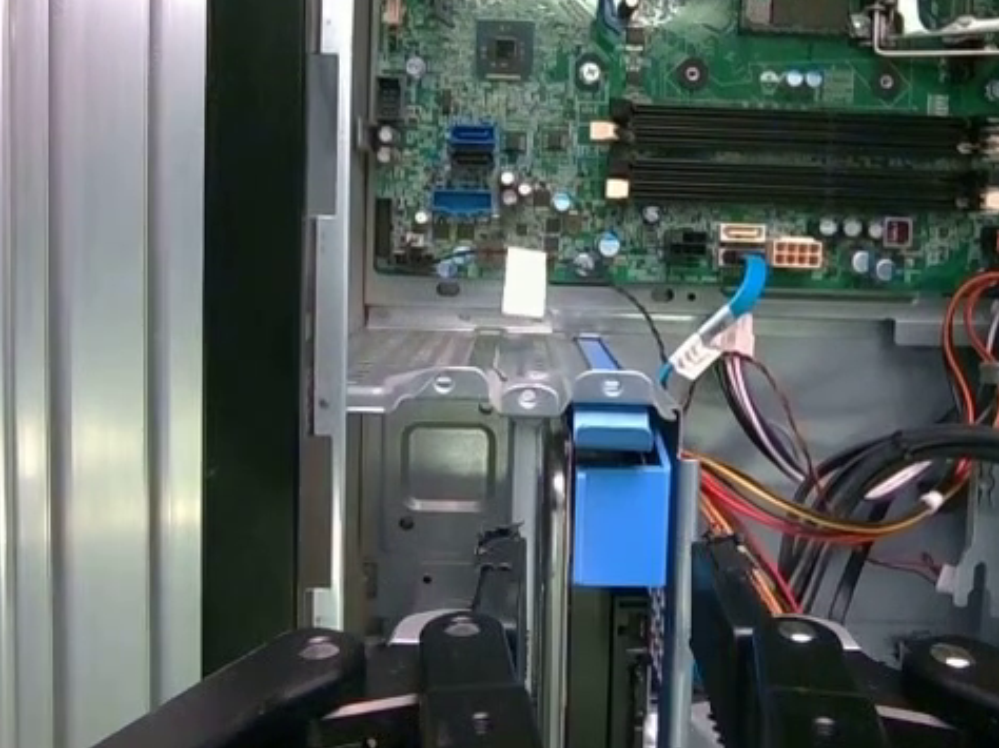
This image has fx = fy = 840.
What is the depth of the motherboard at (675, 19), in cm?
31.0
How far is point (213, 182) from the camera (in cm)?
16.0
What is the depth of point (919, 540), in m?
0.34
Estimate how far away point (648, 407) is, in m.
0.18
